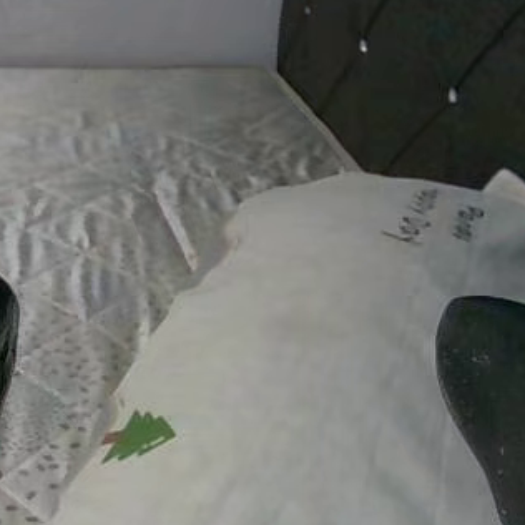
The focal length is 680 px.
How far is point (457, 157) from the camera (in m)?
0.77
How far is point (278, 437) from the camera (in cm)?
36.0
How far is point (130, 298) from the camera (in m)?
0.71
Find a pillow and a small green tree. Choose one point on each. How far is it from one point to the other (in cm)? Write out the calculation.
Pillow: at (311, 519), depth ≈ 32.3 cm
Small green tree: at (145, 431), depth ≈ 39.5 cm
Difference in the image plane ≈ 8.8 cm
Depth difference = 39.5 - 32.3 = 7.2 cm
Straight-line distance = √(difference in the image plane² + depth difference²) = √(8.8² + 7.2²) = 11.4 cm
